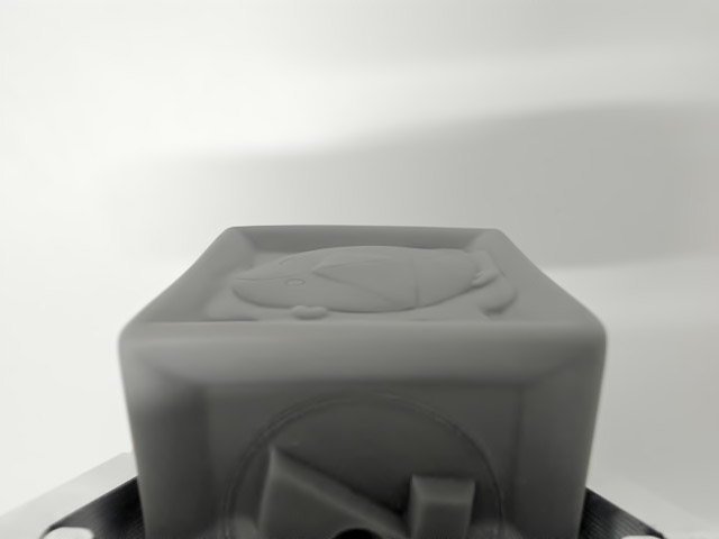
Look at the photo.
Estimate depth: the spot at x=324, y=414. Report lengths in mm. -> ~69 millimetres
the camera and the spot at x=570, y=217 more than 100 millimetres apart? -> yep
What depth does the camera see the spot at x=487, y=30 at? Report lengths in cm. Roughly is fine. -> ~21 centimetres
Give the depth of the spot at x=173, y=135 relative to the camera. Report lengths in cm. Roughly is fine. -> ~22 centimetres
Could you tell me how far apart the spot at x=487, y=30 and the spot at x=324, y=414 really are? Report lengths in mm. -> ~180 millimetres
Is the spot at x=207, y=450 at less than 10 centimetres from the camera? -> yep
